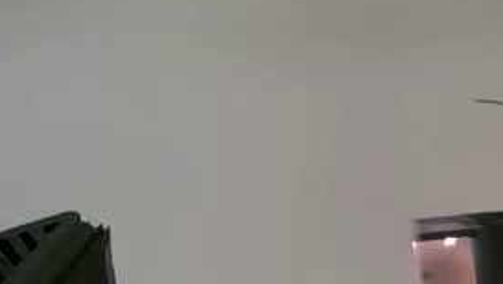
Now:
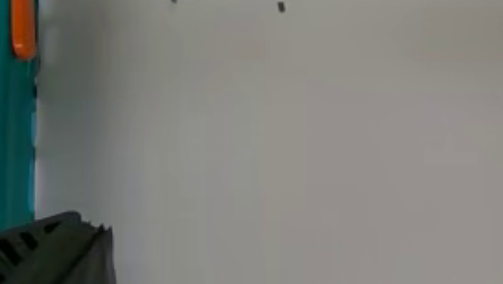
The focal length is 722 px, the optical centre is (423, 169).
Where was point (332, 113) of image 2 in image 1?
[16, 52]
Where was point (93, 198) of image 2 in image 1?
out of view
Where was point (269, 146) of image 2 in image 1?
out of view
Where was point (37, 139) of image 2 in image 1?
out of view
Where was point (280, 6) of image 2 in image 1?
out of view
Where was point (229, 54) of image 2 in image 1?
out of view
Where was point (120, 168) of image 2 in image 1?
out of view
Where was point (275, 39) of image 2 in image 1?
out of view
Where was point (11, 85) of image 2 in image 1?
out of view
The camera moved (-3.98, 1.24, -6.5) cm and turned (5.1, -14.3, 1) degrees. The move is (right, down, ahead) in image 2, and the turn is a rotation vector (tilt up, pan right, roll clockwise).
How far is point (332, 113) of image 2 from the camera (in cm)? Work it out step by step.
Match in image 1: (16, 52)
Lens distortion: small
Corrected for the turn = (16, 52) rotated by (-5.1, 14.3, -1) degrees = (229, 130)
Parallax in x = 229 - 332 = -103 px
Pixels from centre = 229 - 423 = -194 px
Depth = (focal length · move right - pixels from centre · move ahead) / parallax = (722 · (-3.98) - (-194) · (-6.5)) / (-103) = (-2873.56 - 1261) / (-103) = -4134.56 / (-103) = 40.1 cm
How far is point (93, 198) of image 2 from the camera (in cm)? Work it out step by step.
Match in image 1: out of view, so can't triangulate
Depth by eye ≈ 36.5 cm
